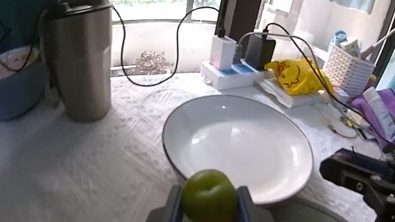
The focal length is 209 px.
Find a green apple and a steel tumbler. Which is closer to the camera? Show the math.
Green apple: at (208, 195), depth: about 10.3 cm
Steel tumbler: at (80, 57), depth: about 18.9 cm
Depths: 10.3 < 18.9
Closer to the camera: green apple
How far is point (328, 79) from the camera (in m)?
0.361
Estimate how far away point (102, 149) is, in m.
0.225
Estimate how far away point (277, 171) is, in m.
0.232
